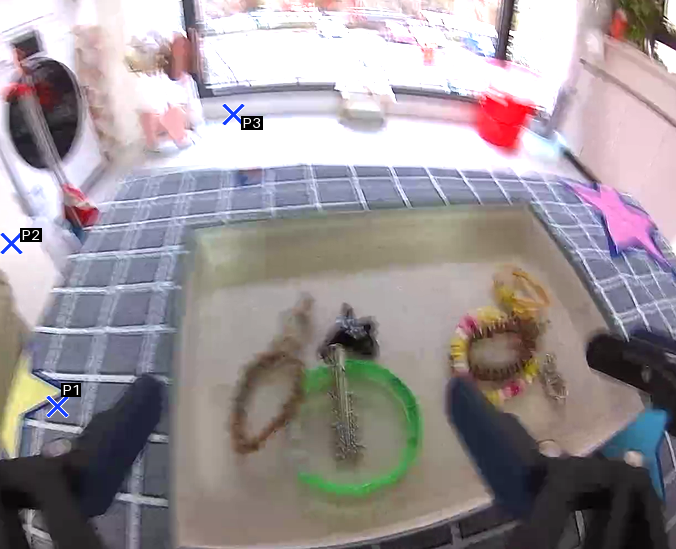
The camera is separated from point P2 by 59 cm.
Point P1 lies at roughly 16 cm from the camera.
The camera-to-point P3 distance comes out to 174 cm.
